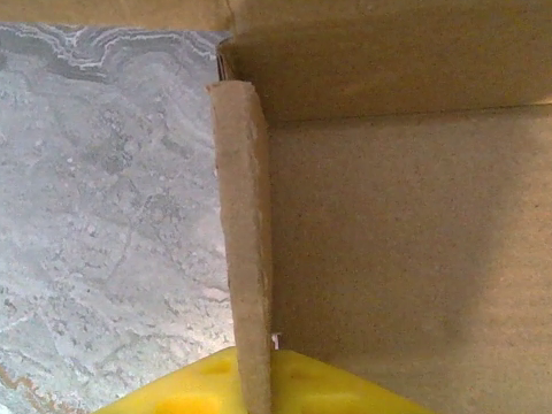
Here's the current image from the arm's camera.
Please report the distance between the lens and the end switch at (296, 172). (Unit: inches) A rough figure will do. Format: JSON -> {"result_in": null}
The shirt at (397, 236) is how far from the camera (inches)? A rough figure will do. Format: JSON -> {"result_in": null}
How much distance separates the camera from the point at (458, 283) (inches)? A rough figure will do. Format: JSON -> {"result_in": 4}
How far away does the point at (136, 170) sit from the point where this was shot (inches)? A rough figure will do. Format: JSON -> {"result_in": 5}
